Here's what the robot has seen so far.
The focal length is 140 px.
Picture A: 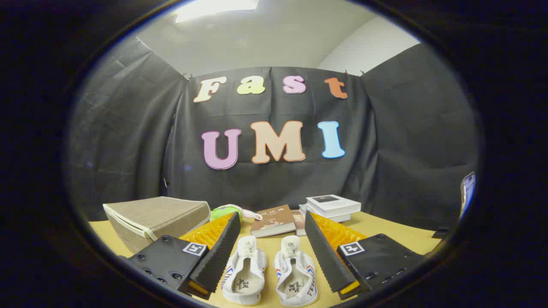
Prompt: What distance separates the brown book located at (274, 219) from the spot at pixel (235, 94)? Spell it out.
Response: one hundred three centimetres

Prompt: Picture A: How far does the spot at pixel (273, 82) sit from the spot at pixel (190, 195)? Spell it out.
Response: one hundred twenty-one centimetres

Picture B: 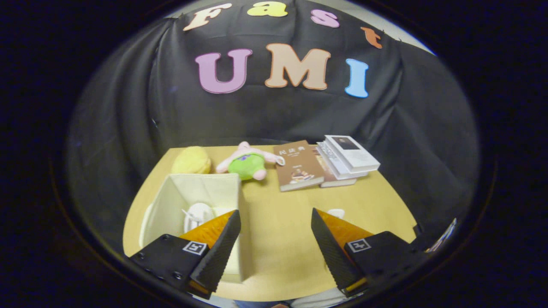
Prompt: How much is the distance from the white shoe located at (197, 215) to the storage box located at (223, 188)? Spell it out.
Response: twelve centimetres

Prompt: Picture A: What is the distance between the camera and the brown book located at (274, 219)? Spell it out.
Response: fifty-one centimetres

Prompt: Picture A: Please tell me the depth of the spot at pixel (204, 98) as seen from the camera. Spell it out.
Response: ninety-five centimetres

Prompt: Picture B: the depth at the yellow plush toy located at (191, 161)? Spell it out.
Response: forty-seven centimetres

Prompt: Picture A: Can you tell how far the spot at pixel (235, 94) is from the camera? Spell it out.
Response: ninety-seven centimetres

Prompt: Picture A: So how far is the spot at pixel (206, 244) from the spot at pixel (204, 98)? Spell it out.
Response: one hundred twenty-two centimetres

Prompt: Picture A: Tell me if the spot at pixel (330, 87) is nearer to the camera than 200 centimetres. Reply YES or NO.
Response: YES

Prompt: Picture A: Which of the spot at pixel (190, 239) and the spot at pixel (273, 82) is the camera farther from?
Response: the spot at pixel (273, 82)

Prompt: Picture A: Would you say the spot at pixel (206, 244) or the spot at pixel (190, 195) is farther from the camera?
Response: the spot at pixel (190, 195)

